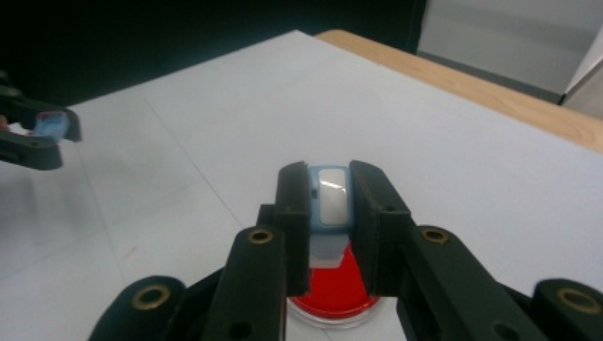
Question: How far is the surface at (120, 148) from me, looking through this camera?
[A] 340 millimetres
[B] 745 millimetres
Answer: A

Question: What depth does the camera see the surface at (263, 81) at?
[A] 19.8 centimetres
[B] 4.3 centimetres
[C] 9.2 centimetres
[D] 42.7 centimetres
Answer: D

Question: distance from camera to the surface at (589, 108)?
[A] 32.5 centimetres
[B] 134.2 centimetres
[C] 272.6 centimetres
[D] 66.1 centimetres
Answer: B

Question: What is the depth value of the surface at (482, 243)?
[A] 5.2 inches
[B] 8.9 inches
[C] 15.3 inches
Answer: B

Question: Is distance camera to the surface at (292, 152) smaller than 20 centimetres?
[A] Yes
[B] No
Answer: B

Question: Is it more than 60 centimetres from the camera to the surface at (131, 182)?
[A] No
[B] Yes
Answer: A

